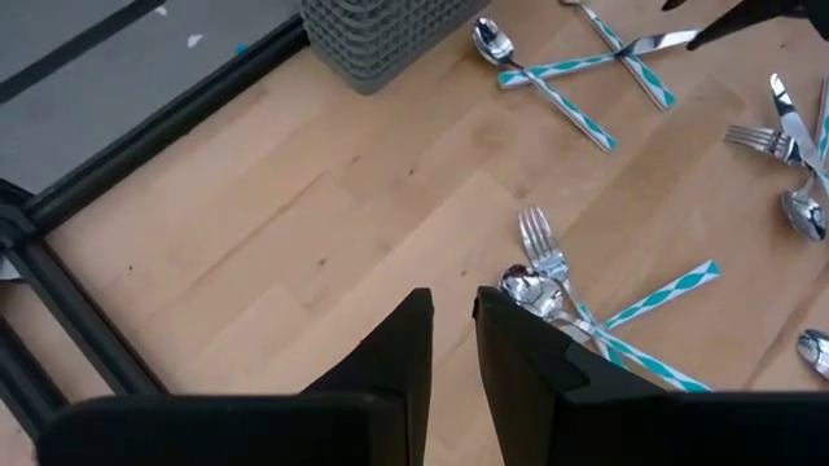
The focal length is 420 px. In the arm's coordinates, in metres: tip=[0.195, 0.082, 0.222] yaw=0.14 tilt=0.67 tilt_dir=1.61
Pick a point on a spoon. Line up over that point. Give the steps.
Spoon: pixel (494, 44)
Going straight down, the gripper lands at: (407, 353)
Offset right in the image ≈ 0.078 m
Offset up in the image ≈ 0.284 m
Image right, in the arm's axes = (cos(yaw), sin(yaw)) = (cos(0.14), sin(0.14)) = (0.990, 0.140)
Image up, in the arm's axes = (-sin(yaw), cos(yaw)) = (-0.140, 0.990)
Move = offset right · image right + offset up · image up = 0.078 · (0.990, 0.140) + 0.284 · (-0.140, 0.990) = (0.037, 0.292) m
Target = tip + move = (0.195, 0.082) + (0.037, 0.292) = (0.232, 0.374) m
Distance to move = √(0.037² + 0.292²) = 0.294 m
Lined up to begin with (within 0.02 m)? 0.294 ≥ 0.02, so no
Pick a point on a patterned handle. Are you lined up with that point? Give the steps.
Patterned handle: pixel (704, 273)
Going straight down, the gripper lands at: (407, 353)
Offset right in the image ≈ 0.249 m
Offset up in the image ≈ 0.065 m
Image right, in the arm's axes = (cos(yaw), sin(yaw)) = (cos(0.14), sin(0.14)) = (0.990, 0.140)
Image up, in the arm's axes = (-sin(yaw), cos(yaw)) = (-0.140, 0.990)
Move = offset right · image right + offset up · image up = 0.249 · (0.990, 0.140) + 0.065 · (-0.140, 0.990) = (0.237, 0.099) m
Target = tip + move = (0.195, 0.082) + (0.237, 0.099) = (0.432, 0.181) m
Distance to move = √(0.237² + 0.099²) = 0.257 m
Lined up (within 0.02 m)? 0.257 ≥ 0.02, so no
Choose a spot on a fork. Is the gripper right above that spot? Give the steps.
Fork: pixel (542, 250)
Going straight down, the gripper lands at: (407, 353)
Offset right in the image ≈ 0.112 m
Offset up in the image ≈ 0.084 m
Image right, in the arm's axes = (cos(yaw), sin(yaw)) = (cos(0.14), sin(0.14)) = (0.990, 0.140)
Image up, in the arm's axes = (-sin(yaw), cos(yaw)) = (-0.140, 0.990)
Move = offset right · image right + offset up · image up = 0.112 · (0.990, 0.140) + 0.084 · (-0.140, 0.990) = (0.099, 0.099) m
Target = tip + move = (0.195, 0.082) + (0.099, 0.099) = (0.294, 0.181) m
Distance to move = √(0.099² + 0.099²) = 0.140 m
Lined up (within 0.02 m)? 0.140 ≥ 0.02, so no
